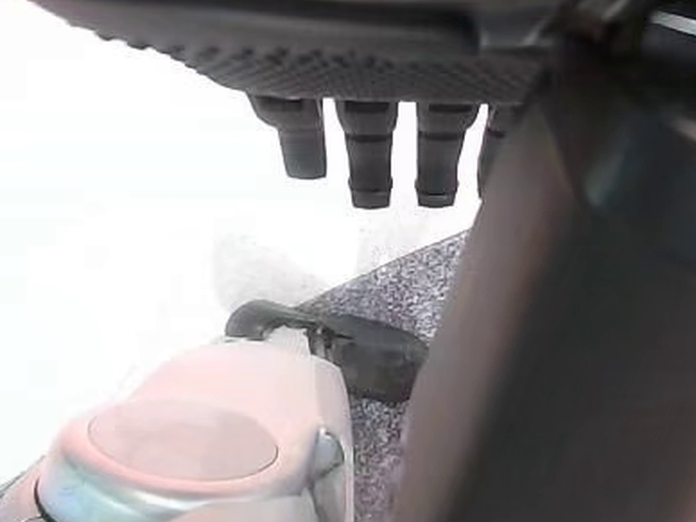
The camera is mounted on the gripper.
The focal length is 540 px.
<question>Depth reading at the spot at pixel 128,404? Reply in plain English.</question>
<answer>21.5 cm, roughly.</answer>
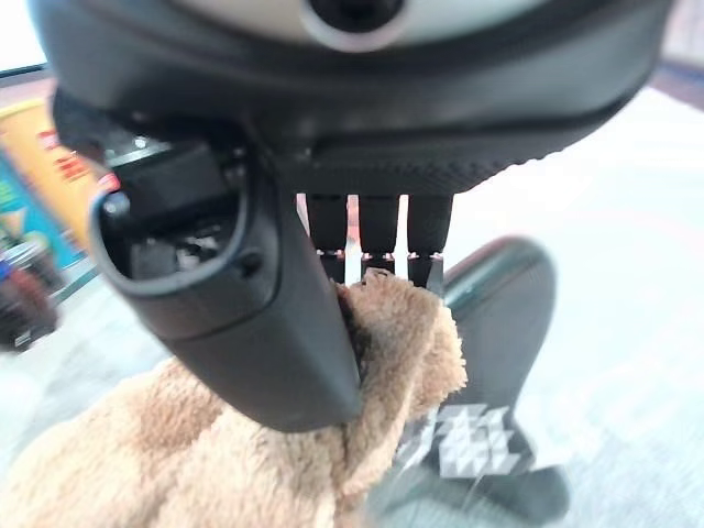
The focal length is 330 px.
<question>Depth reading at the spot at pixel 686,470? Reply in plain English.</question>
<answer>10.9 cm, roughly.</answer>
